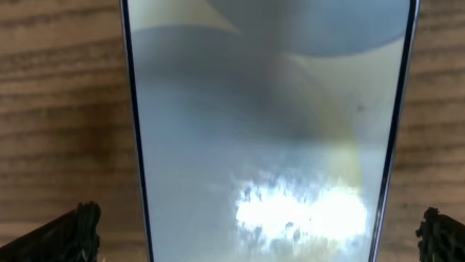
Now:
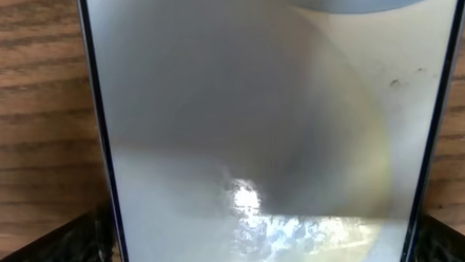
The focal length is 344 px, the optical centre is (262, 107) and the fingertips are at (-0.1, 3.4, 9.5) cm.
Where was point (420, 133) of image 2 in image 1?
[380, 146]
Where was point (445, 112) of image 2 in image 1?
[400, 130]
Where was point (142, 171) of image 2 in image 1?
[169, 176]
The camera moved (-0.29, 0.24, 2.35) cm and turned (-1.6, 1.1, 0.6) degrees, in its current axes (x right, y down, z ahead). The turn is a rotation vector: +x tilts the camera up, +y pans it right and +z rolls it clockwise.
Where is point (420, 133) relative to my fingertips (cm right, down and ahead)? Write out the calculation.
In image 1: (380, 146)
Lens distortion: small
Without the rotation = (380, 146) rotated by (1.6, -1.1, -0.6) degrees = (373, 135)
Parallax in x = 373 - 420 = -47 px
Pixels from centre = 373 - 262 = 111 px
Depth = (focal length × move right - pixels from centre × move ahead) / parallax = (344 × (-0.29) - 111 × 2.35) / (-47) = (-99.76 - 260.85) / (-47) = -360.61 / (-47) = 7.7 cm
Right of the camera = (x - centre x) × depth / focal length = (420 - 262) × 7.7 / 344 = 3.5 cm
Down from the camera = (y - centre y) × depth / focal length = (133 - 107) × 7.7 / 344 = 0.6 cm
From the fingertips = (right, down, depth) - fingertips = (3.5, 0.6, 7.7) - (-0.1, 3.4, 9.5) = (3.6, -2.8, -1.8) cm
Between the fingers? no
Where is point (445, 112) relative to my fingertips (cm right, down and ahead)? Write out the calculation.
In image 1: (400, 130)
Lens distortion: small
Without the rotation = (400, 130) rotated by (1.6, -1.1, -0.6) degrees = (392, 119)
Parallax in x = 392 - 445 = -53 px
Pixels from centre = 392 - 262 = 130 px
Depth = (focal length × move right - pixels from centre × move ahead) / parallax = (344 × (-0.29) - 130 × 2.35) / (-53) = (-99.76 - 305.5) / (-53) = -405.26 / (-53) = 7.6 cm
Right of the camera = (x - centre x) × depth / focal length = (445 - 262) × 7.6 / 344 = 4.0 cm
Down from the camera = (y - centre y) × depth / focal length = (112 - 107) × 7.6 / 344 = 0.1 cm
From the fingertips = (right, down, depth) - fingertips = (4.0, 0.1, 7.6) - (-0.1, 3.4, 9.5) = (4.1, -3.3, -1.9) cm
Between the fingers? no
